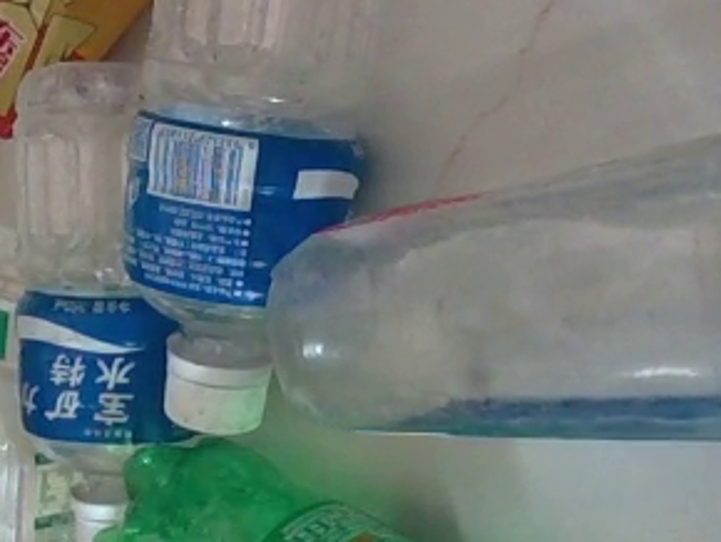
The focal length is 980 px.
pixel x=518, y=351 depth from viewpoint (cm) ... 19.5
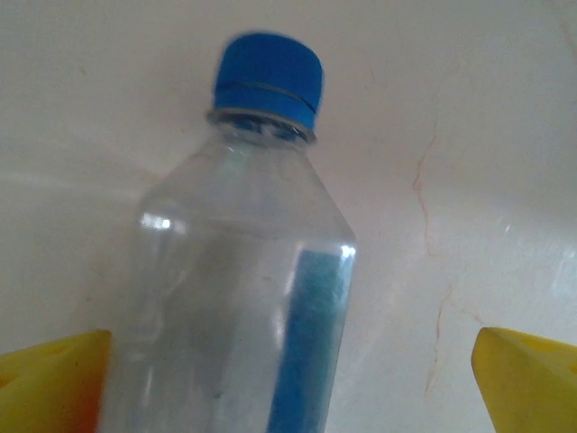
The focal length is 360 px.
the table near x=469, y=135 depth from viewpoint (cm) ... 14.8
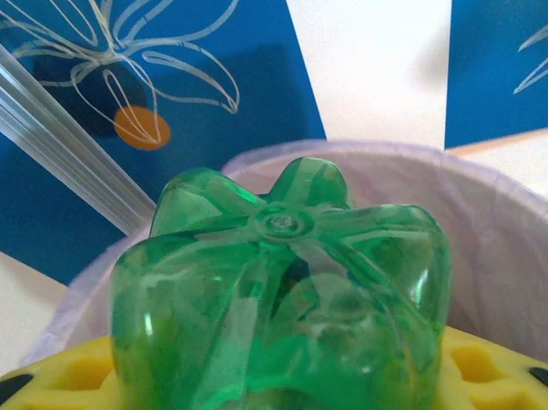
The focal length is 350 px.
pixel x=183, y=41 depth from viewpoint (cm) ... 30.0
